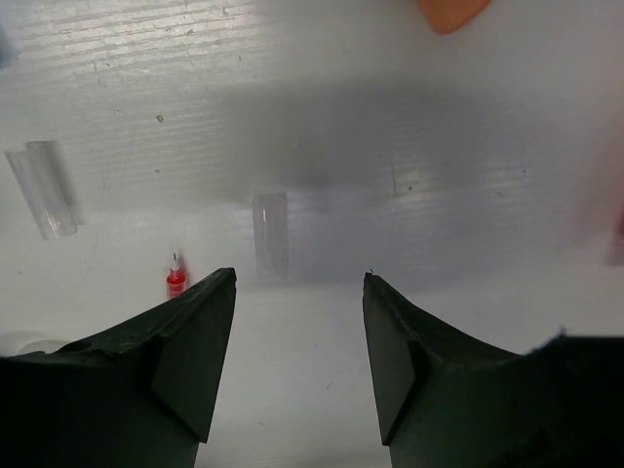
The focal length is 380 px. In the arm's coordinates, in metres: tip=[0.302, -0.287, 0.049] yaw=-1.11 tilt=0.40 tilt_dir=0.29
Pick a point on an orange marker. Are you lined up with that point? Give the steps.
Orange marker: at (447, 15)
Spot straight below the gripper: (294, 236)
Error right in the picture ≈ 0.052 m
Error up in the picture ≈ 0.090 m
Picture right, in the arm's axes = (cos(yaw), sin(yaw)) = (cos(-1.11), sin(-1.11)) = (0.445, -0.896)
Picture up, in the arm's axes = (-sin(yaw), cos(yaw)) = (0.896, 0.445)
Move = error right × picture right + error up × picture up = 0.052 × (0.445, -0.896) + 0.090 × (0.896, 0.445) = (0.104, -0.007) m
New position = tip + move = (0.302, -0.287) + (0.104, -0.007) = (0.406, -0.294) m
Length of the move = √(0.104² + (-0.007)²) = 0.104 m
Lined up (within 0.02 m)? 0.104 ≥ 0.02, so no
